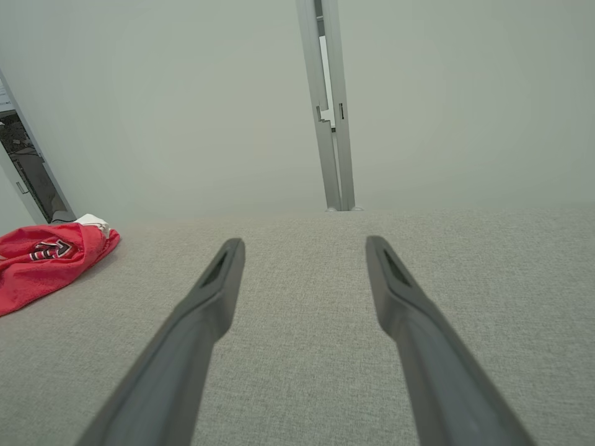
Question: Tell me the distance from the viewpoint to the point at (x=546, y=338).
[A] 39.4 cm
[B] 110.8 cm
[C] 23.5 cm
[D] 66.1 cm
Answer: C

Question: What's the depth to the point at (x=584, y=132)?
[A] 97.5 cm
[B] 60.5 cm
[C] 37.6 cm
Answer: B

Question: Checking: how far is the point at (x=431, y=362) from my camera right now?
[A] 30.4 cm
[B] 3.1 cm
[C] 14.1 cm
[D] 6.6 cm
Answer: D

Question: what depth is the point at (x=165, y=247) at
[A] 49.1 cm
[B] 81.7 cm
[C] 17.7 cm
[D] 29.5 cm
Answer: A

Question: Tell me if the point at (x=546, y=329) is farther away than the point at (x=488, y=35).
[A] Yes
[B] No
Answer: B

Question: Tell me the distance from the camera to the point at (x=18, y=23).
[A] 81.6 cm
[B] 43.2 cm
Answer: A

